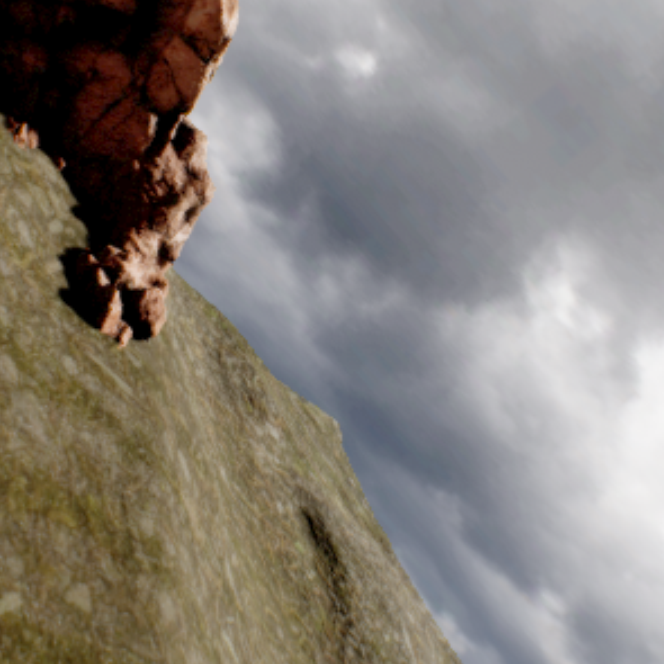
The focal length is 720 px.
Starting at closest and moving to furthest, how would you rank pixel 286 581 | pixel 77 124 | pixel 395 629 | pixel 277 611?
1. pixel 77 124
2. pixel 277 611
3. pixel 286 581
4. pixel 395 629

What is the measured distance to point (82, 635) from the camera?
13.6m

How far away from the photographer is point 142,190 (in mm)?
24415

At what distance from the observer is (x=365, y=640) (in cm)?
3719

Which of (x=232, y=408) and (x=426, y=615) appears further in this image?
(x=426, y=615)

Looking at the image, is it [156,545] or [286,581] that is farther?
[286,581]

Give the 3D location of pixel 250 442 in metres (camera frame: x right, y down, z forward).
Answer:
(-4.80, 6.09, 42.02)

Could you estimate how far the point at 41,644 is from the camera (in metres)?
12.7

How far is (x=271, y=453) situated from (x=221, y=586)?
24.3 m

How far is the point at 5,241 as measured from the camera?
17.9 m

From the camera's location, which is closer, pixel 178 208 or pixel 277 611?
pixel 178 208

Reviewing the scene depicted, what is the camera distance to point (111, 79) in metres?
22.2

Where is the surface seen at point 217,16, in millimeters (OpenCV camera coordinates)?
(-3849, -10432, 22672)

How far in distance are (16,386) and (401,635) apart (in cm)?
3066

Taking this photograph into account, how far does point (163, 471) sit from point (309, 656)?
1612 centimetres

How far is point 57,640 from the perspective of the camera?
13.1 m

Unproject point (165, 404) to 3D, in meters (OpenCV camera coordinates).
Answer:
(-5.09, 2.06, 21.89)

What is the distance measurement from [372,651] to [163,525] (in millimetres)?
22656

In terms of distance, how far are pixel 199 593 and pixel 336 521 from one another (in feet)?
86.9

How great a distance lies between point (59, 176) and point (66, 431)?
31.2ft

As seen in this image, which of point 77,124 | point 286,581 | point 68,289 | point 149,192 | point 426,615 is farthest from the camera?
point 426,615

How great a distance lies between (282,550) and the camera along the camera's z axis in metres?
36.4

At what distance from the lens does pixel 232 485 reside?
3492cm
